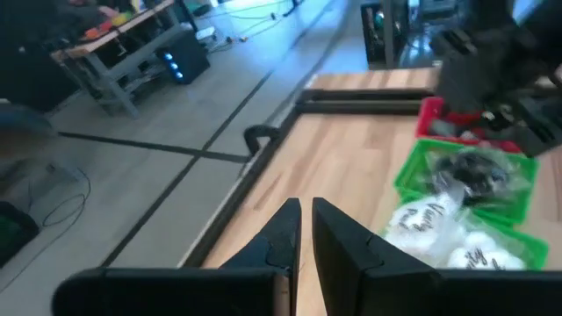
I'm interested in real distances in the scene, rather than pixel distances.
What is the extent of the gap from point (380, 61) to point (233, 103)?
1408 millimetres

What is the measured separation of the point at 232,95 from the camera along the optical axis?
9.679 feet

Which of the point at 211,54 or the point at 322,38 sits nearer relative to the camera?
the point at 322,38

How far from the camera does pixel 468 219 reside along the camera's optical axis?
33.2 cm

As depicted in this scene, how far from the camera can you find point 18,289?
6.015 feet

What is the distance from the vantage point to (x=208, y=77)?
11.457 ft

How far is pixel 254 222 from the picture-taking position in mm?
512

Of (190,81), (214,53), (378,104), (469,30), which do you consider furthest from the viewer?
(214,53)

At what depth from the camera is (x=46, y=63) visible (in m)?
3.510

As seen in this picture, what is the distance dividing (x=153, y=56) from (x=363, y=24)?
262.0 centimetres

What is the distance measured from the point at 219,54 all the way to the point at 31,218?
2.853 metres

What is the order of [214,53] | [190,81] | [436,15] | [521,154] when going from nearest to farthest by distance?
1. [521,154]
2. [436,15]
3. [190,81]
4. [214,53]

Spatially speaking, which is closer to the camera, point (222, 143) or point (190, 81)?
point (222, 143)

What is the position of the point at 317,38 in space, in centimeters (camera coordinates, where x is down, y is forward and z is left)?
(-144.6, 334.4, -40.9)

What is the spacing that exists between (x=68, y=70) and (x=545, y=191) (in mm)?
4063

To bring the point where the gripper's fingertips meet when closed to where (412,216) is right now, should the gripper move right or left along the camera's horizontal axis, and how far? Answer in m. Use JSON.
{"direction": "right", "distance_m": 0.136}

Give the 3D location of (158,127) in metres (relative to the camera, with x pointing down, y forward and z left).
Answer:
(-0.341, 2.926, 1.282)

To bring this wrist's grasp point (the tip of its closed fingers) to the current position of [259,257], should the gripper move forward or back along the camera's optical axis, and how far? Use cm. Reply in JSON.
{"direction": "back", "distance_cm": 4.8}

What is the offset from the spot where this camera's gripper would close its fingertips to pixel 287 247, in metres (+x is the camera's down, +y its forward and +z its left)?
(0.001, -0.043, 0.009)

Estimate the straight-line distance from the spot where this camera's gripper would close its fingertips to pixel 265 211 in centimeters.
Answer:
42.1

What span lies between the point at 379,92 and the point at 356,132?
0.133 meters

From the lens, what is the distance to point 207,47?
13.616 feet

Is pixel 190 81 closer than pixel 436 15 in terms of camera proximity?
No

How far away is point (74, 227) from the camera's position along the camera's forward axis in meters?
2.133

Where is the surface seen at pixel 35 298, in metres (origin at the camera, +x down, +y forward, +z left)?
(0.849, 1.740, 1.527)

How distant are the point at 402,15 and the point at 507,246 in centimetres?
223.9

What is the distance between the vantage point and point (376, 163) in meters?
0.525
